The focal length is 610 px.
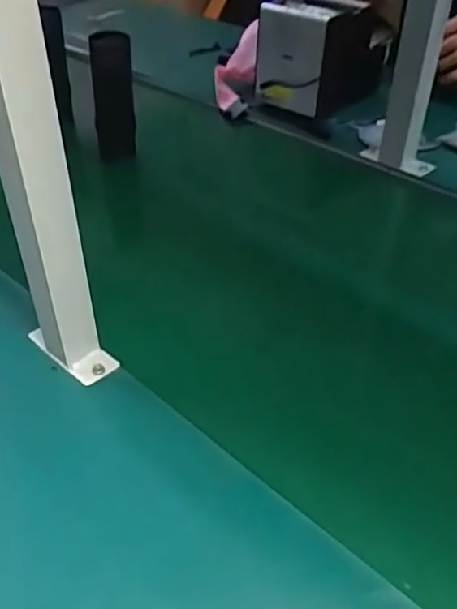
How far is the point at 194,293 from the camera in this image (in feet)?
3.328

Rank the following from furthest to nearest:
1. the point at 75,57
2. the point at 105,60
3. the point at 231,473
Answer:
the point at 75,57, the point at 105,60, the point at 231,473

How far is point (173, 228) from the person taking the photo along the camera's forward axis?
98.8 centimetres

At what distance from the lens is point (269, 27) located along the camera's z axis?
3.144 feet

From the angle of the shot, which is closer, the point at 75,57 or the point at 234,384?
the point at 234,384

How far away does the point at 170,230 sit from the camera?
99.0 cm

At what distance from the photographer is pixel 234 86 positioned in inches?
42.81

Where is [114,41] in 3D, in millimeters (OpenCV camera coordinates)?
(-156, -354, 841)

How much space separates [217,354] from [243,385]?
72mm

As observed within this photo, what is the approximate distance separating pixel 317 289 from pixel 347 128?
0.254 meters

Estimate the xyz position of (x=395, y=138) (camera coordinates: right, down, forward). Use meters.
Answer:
(0.228, -0.227, 0.872)

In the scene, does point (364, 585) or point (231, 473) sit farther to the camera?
point (231, 473)

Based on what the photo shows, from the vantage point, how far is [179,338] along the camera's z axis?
104.2cm

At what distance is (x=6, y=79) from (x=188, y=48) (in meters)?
0.741

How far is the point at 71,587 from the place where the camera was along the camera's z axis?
0.917 meters

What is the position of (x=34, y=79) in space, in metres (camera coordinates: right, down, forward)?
(-0.194, -0.223, 0.609)

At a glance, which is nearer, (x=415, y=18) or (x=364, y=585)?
(x=364, y=585)

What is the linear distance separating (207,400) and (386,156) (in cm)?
48.6

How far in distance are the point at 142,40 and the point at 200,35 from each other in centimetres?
11.8

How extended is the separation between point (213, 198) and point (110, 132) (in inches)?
7.83

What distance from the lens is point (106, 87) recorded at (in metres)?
0.916

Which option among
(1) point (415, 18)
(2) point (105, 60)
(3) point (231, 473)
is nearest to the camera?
(3) point (231, 473)

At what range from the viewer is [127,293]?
1053mm
